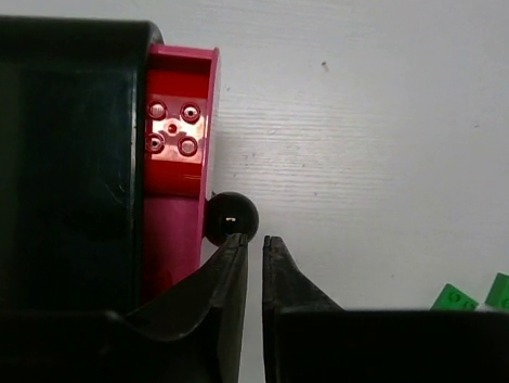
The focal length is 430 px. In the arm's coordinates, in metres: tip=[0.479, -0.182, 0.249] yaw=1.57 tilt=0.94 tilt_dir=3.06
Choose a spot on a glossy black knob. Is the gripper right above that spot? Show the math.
Glossy black knob: at (231, 212)
Where the gripper would land: (237, 229)
Error right in the picture: about -0.008 m
Error up in the picture: about 0.012 m
Picture right, in the arm's axes = (cos(yaw), sin(yaw)) = (cos(1.57), sin(1.57)) = (0.001, 1.000)
Picture up, in the arm's axes = (-sin(yaw), cos(yaw)) = (-1.000, 0.001)
Move = error right * picture right + error up * picture up = -0.008 * (0.001, 1.000) + 0.012 * (-1.000, 0.001) = (-0.012, -0.008) m
Target = tip + move = (0.479, -0.182) + (-0.012, -0.008) = (0.467, -0.190) m
Length of the move = sqrt((-0.012)^2 + (-0.008)^2) = 0.014 m
Lined up (within 0.02 m)? 0.014 < 0.02, so yes
